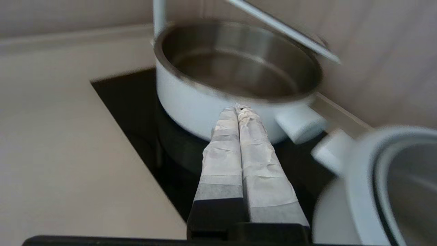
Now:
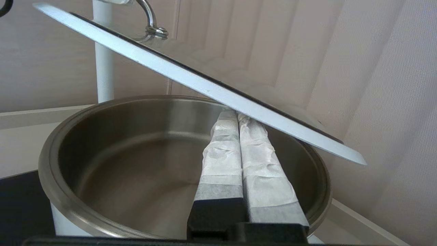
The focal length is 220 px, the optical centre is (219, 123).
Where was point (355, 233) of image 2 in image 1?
[337, 120]
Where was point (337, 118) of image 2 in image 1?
[341, 39]
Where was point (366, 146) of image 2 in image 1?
[357, 61]
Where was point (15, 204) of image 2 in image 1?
[131, 89]
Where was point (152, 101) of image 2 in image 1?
[202, 23]
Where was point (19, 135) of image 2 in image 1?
[105, 48]
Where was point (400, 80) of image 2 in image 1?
[391, 11]
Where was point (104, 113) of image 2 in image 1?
[173, 31]
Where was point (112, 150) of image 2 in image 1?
[177, 59]
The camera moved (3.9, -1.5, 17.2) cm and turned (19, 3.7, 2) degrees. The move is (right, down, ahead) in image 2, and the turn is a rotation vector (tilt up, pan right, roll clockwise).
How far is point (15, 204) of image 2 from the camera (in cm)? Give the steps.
Same point in image 1: (131, 89)
Lens distortion: small
Corrected for the turn = (131, 89) rotated by (-19, -3.7, -2) degrees = (113, 166)
Shift in x = 113 - 15 = 98 px
Pixels from centre = 113 - 219 = -106 px
Depth = (focal length · move right - pixels from centre · move ahead) / shift = (220 · 3.9 - (-106) · 17.2) / 98 = (858 - (-1823.2)) / 98 = 2681.2 / 98 = 27.4 cm
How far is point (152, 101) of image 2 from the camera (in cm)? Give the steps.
Same point in image 1: (202, 23)
Lens distortion: small
Corrected for the turn = (202, 23) rotated by (-19, -3.7, -2) degrees = (188, 102)
Shift in x = 188 - 152 = 36 px
Pixels from centre = 188 - 219 = -31 px
Depth = (focal length · move right - pixels from centre · move ahead) / shift = (220 · 3.9 - (-31) · 17.2) / 36 = (858 - (-533.2)) / 36 = 1391.2 / 36 = 38.6 cm
